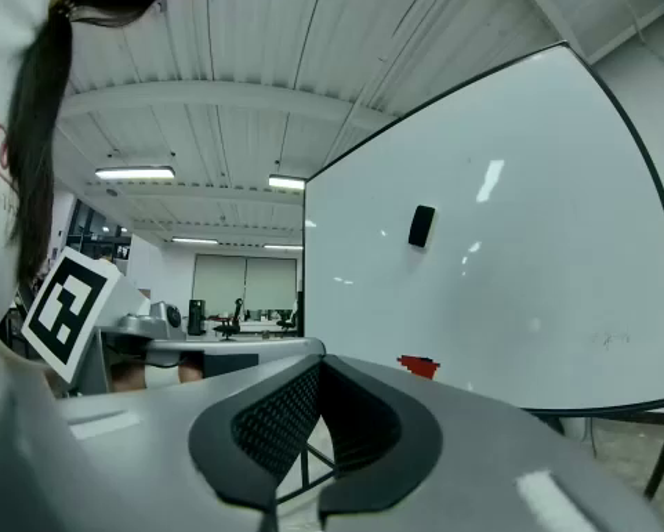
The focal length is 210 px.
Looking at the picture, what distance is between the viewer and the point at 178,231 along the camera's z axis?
3818 millimetres

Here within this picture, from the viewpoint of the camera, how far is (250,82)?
1364 millimetres

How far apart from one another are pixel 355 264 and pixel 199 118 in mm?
2296

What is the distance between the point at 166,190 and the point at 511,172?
407.6cm

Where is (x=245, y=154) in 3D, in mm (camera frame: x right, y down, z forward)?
(-1081, -1395, 2289)

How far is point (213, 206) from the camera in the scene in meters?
3.44

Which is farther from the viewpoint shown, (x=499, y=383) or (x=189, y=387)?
(x=499, y=383)

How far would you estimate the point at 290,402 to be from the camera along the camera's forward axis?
79 mm

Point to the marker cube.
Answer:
[68, 307]

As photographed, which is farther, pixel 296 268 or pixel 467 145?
pixel 296 268

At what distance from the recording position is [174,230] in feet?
12.47

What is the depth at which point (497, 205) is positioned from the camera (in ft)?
1.26

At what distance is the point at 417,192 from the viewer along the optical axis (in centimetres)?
54.0

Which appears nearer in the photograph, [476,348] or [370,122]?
[476,348]

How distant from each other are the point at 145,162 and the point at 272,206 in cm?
212.6

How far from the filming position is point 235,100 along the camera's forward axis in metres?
1.38

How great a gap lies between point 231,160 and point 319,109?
1460 mm

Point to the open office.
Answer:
[239,307]

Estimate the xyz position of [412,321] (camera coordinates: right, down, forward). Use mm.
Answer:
(210, 145, 521)
